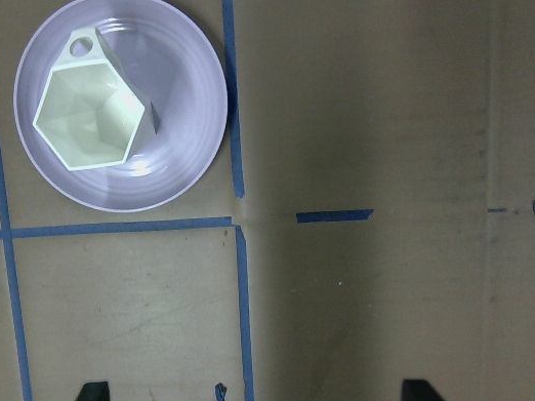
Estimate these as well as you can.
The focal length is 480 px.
the plate located at [169, 59] separation from fingertips: 35 centimeters.
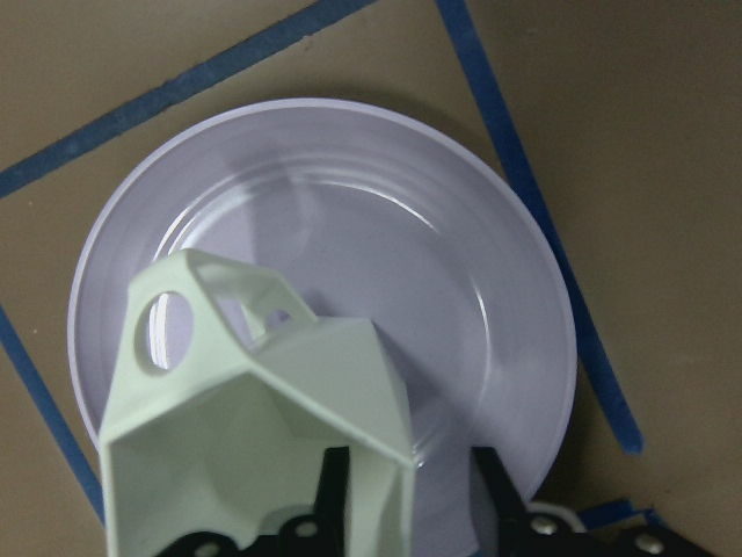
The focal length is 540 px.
the plate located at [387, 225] separation from fingertips: 10 centimeters.
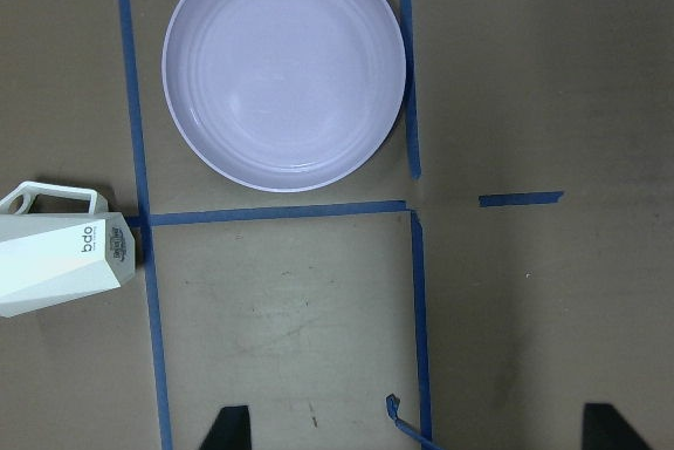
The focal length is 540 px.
the plate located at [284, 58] separation from fingertips: 36 centimeters.
